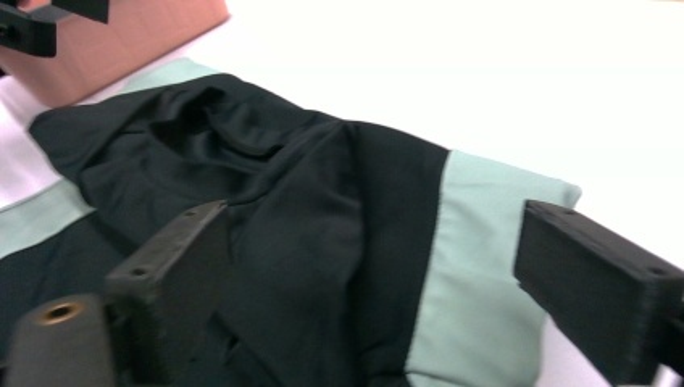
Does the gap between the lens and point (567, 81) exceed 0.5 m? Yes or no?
no
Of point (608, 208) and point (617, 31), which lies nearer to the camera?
point (608, 208)
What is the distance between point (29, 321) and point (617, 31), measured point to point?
around 0.388 m
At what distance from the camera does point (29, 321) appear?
around 0.056 m
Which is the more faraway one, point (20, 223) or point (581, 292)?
point (20, 223)
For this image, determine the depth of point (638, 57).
around 0.257 m
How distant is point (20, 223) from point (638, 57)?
around 0.473 m
